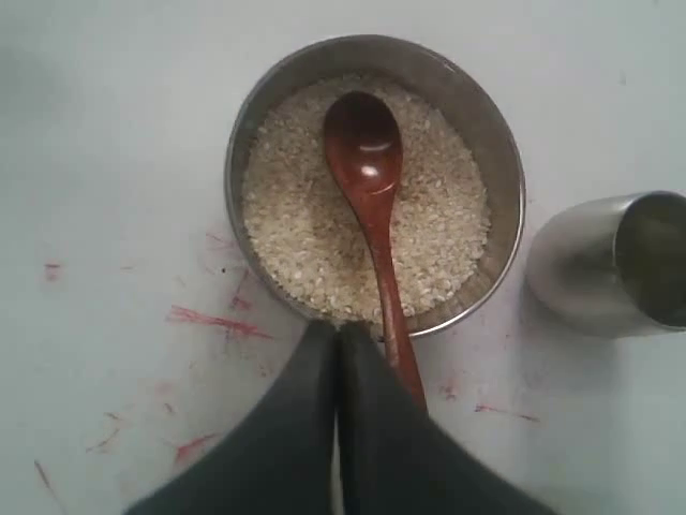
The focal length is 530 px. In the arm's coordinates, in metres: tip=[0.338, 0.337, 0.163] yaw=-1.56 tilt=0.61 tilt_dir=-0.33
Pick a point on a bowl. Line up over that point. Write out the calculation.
Bowl: at (504, 151)
Going straight down, the gripper lands at: (264, 359)
Gap right in the picture ~ 0.099 m
Gap up in the picture ~ 0.097 m
Picture right, in the arm's axes = (cos(yaw), sin(yaw)) = (cos(-1.56), sin(-1.56)) = (0.011, -1.000)
Picture up, in the arm's axes = (-sin(yaw), cos(yaw)) = (1.000, 0.011)
Move = gap right * picture right + gap up * picture up = 0.099 * (0.011, -1.000) + 0.097 * (1.000, 0.011) = (0.098, -0.098) m
Target = tip + move = (0.338, 0.337) + (0.098, -0.098) = (0.436, 0.239) m
Length of the move = sqrt(0.098**2 + (-0.098)**2) = 0.139 m
Lined up to begin with (within 0.02 m)? 0.139 >= 0.02, so no
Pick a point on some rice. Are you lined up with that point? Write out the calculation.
Rice: at (291, 215)
Going straight down, the gripper lands at: (264, 359)
Gap right in the picture ~ 0.004 m
Gap up in the picture ~ 0.064 m
Picture right, in the arm's axes = (cos(yaw), sin(yaw)) = (cos(-1.56), sin(-1.56)) = (0.011, -1.000)
Picture up, in the arm's axes = (-sin(yaw), cos(yaw)) = (1.000, 0.011)
Move = gap right * picture right + gap up * picture up = 0.004 * (0.011, -1.000) + 0.064 * (1.000, 0.011) = (0.064, -0.003) m
Target = tip + move = (0.338, 0.337) + (0.064, -0.003) = (0.402, 0.334) m
Length of the move = sqrt(0.064**2 + (-0.003)**2) = 0.064 m
Lined up (within 0.02 m)? 0.064 >= 0.02, so no
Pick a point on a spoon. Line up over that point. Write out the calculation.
Spoon: at (370, 182)
Going straight down, the gripper lands at: (264, 359)
Gap right in the picture ~ 0.036 m
Gap up in the picture ~ 0.078 m
Picture right, in the arm's axes = (cos(yaw), sin(yaw)) = (cos(-1.56), sin(-1.56)) = (0.011, -1.000)
Picture up, in the arm's axes = (-sin(yaw), cos(yaw)) = (1.000, 0.011)
Move = gap right * picture right + gap up * picture up = 0.036 * (0.011, -1.000) + 0.078 * (1.000, 0.011) = (0.078, -0.035) m
Target = tip + move = (0.338, 0.337) + (0.078, -0.035) = (0.416, 0.302) m
Length of the move = sqrt(0.078**2 + (-0.035)**2) = 0.085 m
Lined up to begin with (within 0.02 m)? 0.085 >= 0.02, so no
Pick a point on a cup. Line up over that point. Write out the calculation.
Cup: at (588, 267)
Going straight down, the gripper lands at: (264, 359)
Gap right in the picture ~ 0.156 m
Gap up in the picture ~ 0.049 m
Picture right, in the arm's axes = (cos(yaw), sin(yaw)) = (cos(-1.56), sin(-1.56)) = (0.011, -1.000)
Picture up, in the arm's axes = (-sin(yaw), cos(yaw)) = (1.000, 0.011)
Move = gap right * picture right + gap up * picture up = 0.156 * (0.011, -1.000) + 0.049 * (1.000, 0.011) = (0.051, -0.155) m
Target = tip + move = (0.338, 0.337) + (0.051, -0.155) = (0.389, 0.182) m
Length of the move = sqrt(0.051**2 + (-0.155)**2) = 0.163 m
Lined up to begin with (within 0.02 m)? 0.163 >= 0.02, so no
